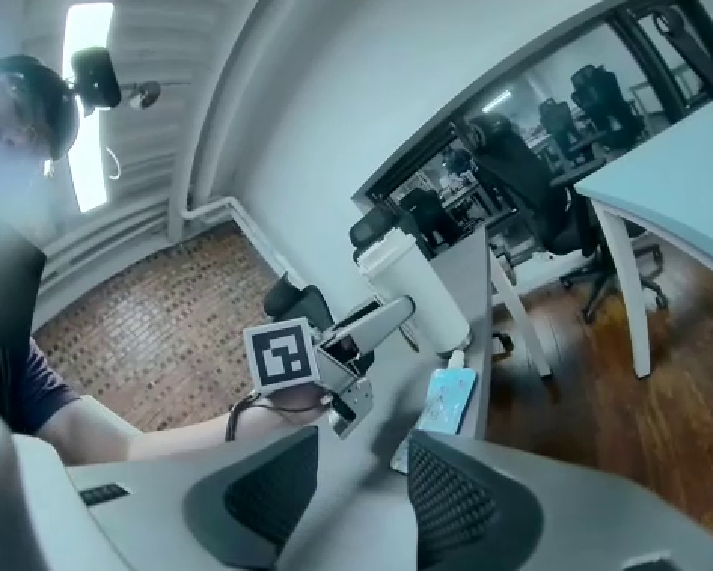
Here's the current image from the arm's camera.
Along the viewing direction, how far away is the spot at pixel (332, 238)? about 2026mm
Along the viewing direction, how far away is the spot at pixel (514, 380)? about 935mm
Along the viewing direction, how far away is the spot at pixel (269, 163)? about 1969mm
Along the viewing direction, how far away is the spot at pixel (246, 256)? about 2482mm
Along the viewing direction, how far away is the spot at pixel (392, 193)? about 1926mm
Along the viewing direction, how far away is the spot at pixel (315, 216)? about 1995mm
